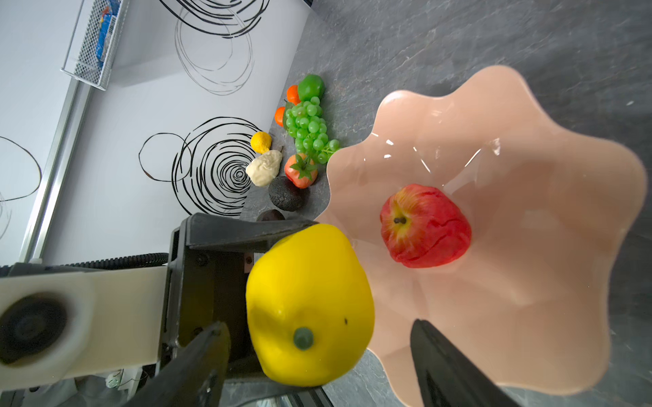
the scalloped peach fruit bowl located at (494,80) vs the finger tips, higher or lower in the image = Higher.
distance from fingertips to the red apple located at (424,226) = 12.2 centimetres.
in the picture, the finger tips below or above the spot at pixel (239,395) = Above.
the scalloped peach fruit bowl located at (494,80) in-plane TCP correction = Right: 13.4 centimetres; up: 8.7 centimetres.
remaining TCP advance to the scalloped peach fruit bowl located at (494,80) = 12.7 centimetres.
